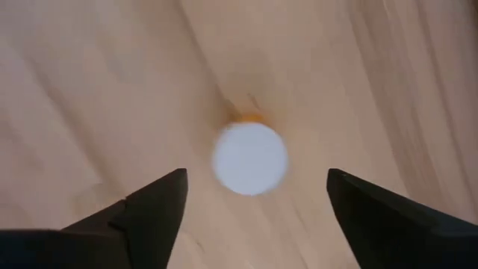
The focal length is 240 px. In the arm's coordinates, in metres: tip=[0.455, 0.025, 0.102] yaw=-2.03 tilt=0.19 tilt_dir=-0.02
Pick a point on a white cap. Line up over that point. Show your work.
White cap: pixel (250, 158)
Where the gripper would land: (259, 158)
Gap right in the picture ≈ -0.005 m
Gap up in the picture ≈ 0.000 m
Picture right, in the arm's axes = (cos(yaw), sin(yaw)) = (cos(-2.03), sin(-2.03)) = (-0.443, -0.896)
Picture up, in the arm's axes = (-sin(yaw), cos(yaw)) = (0.896, -0.443)
Move = gap right × picture right + gap up × picture up = -0.005 × (-0.443, -0.896) + 0.000 × (0.896, -0.443) = (0.002, 0.004) m
New position = tip + move = (0.455, 0.025) + (0.002, 0.004) = (0.457, 0.029) m
Length of the move = √(0.002² + 0.004²) = 0.004 m
Lined up to begin with (within 0.02 m)? 0.004 < 0.02, so yes
